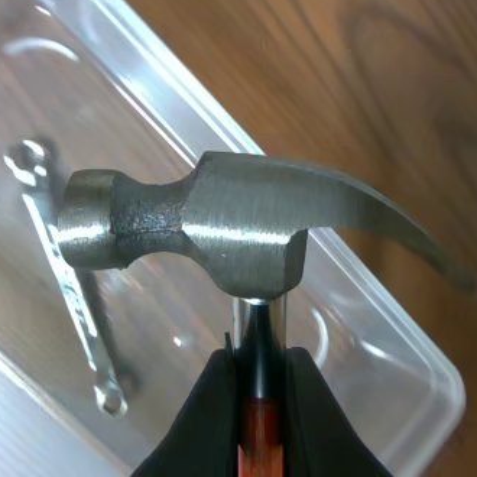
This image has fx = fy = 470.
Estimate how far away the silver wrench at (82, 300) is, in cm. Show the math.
True size ≈ 17.3 cm
Opposite edges: (22, 142), (125, 412)
Size in the image = √((125 - 22)² + (412 - 142)²) = 289 px
Depth = focal length · true size / size in the image = 470 · 17.3 / 289 = 28.1 cm
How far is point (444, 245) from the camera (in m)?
0.33
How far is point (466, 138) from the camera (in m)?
0.34
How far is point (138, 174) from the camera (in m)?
0.28
